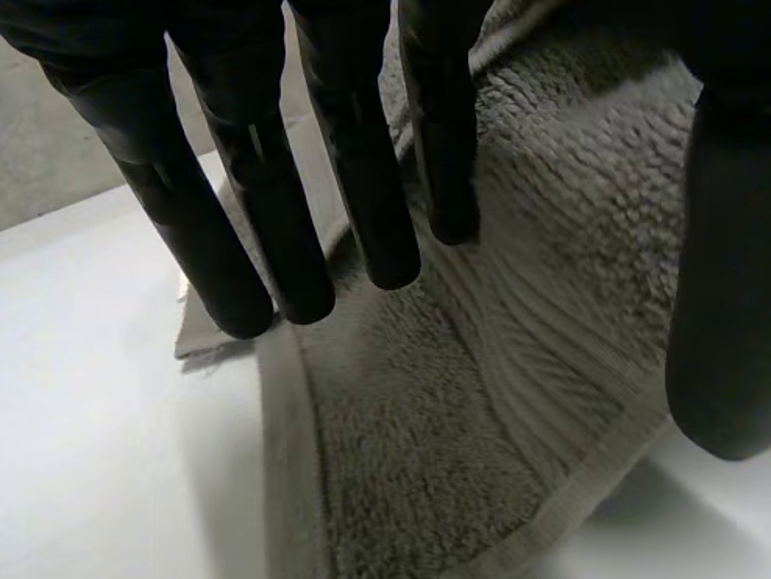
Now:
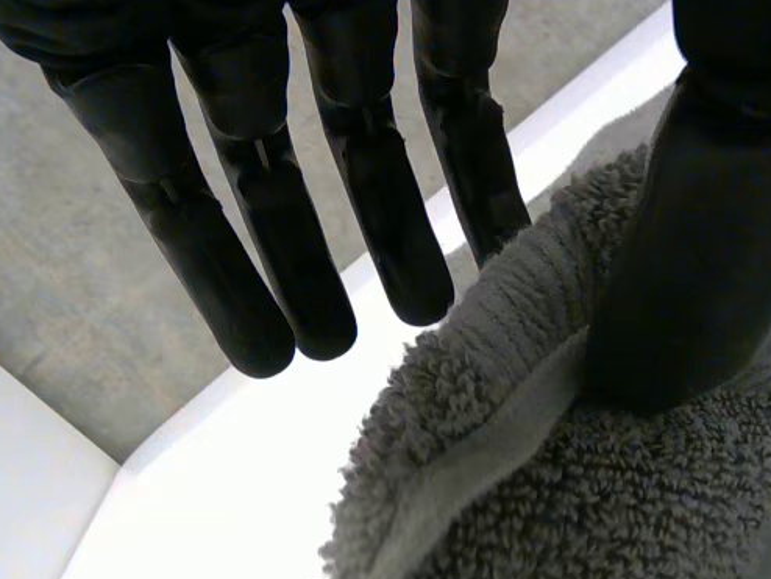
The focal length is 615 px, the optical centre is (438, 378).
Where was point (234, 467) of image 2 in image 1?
out of view
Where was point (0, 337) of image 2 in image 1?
out of view
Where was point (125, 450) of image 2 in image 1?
out of view
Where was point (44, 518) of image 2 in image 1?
out of view
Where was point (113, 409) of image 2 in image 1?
out of view
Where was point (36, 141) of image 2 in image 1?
out of view
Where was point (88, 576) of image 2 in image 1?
out of view
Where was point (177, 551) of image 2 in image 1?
out of view
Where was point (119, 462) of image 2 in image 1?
out of view
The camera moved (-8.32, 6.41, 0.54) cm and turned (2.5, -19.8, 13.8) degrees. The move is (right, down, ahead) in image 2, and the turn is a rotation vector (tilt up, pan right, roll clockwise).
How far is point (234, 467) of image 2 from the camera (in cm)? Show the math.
Match in image 1: out of view, so can't triangulate
Estimated depth ~ 43.4 cm
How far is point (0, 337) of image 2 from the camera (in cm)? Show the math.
Match in image 1: out of view, so can't triangulate
Estimated depth ~ 62.7 cm
